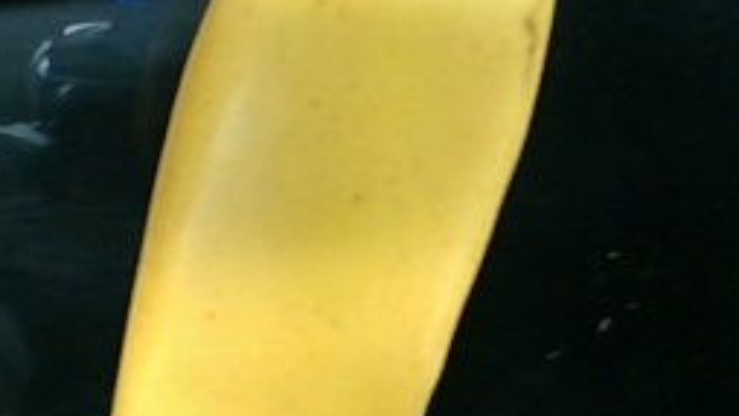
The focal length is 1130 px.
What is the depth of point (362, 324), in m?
0.110
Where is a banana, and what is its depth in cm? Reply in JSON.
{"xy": [362, 68], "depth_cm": 10.3}
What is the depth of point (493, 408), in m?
0.296
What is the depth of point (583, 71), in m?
0.284
